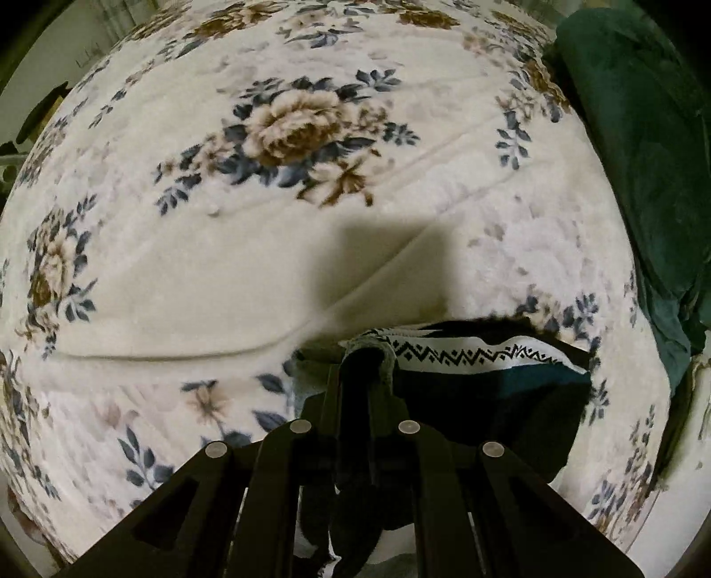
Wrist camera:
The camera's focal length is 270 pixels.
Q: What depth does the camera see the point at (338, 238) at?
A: Depth: 20.2 centimeters.
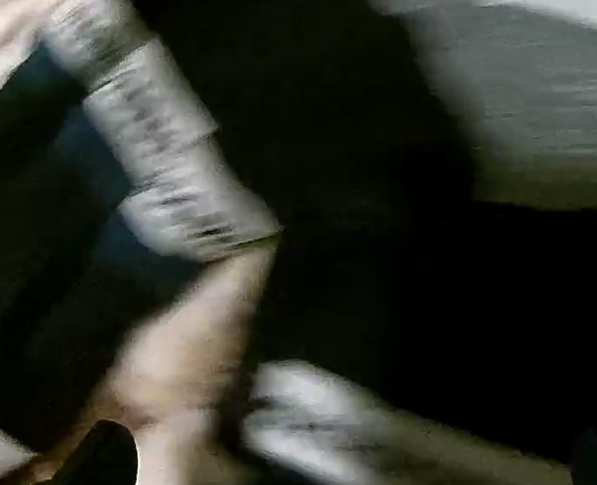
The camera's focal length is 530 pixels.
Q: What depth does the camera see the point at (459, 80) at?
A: Depth: 11.8 centimeters.
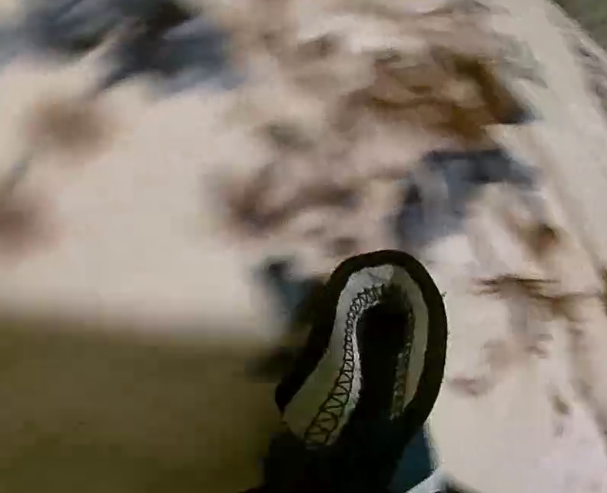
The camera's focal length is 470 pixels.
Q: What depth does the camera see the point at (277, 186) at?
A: Depth: 18.5 centimeters.
